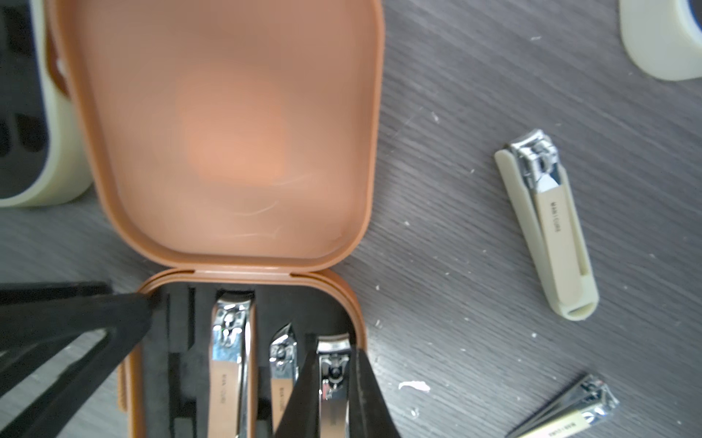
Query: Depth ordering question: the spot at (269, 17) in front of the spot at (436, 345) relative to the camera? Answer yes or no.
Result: Yes.
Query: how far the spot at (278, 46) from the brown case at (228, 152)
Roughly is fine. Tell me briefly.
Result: Roughly 4 cm in a straight line.
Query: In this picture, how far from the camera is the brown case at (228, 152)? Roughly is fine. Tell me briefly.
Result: Depth: 9 cm.
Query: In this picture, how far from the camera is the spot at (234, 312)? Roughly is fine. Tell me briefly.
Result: Approximately 11 cm.
